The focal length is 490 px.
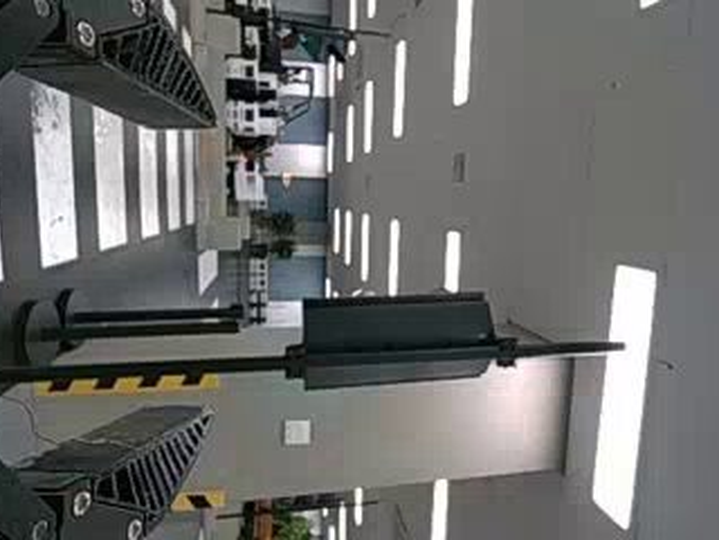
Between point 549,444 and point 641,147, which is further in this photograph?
point 549,444

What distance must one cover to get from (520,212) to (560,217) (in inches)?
18.67

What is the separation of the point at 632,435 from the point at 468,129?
2819 millimetres

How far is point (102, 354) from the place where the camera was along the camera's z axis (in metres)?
2.38

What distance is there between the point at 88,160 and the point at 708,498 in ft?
11.09

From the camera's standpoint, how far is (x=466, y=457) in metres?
2.56

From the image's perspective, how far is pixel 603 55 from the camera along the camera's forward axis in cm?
238.3

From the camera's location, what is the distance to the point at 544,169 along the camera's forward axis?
115.61 inches

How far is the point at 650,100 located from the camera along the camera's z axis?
2.07 m

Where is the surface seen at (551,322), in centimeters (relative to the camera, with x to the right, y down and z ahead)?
(116.5, 32.1, 287.5)

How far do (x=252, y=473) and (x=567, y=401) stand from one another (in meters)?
1.70

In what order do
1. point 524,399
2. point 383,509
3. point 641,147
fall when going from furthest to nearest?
1. point 383,509
2. point 524,399
3. point 641,147

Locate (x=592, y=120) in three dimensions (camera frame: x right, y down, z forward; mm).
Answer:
(1228, -790, 2479)

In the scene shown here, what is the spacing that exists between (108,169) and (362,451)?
2.31 m

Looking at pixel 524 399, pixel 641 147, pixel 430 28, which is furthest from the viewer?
pixel 430 28

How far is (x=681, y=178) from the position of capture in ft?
6.24

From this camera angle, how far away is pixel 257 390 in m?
2.35

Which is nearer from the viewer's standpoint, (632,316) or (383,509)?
(632,316)

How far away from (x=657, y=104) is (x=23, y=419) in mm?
3017

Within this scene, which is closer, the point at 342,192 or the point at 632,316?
the point at 632,316

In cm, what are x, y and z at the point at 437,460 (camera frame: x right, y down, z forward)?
(40.9, 99.8, 253.0)

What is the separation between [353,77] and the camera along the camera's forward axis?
958.0 cm

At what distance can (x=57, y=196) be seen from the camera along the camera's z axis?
2.42 m
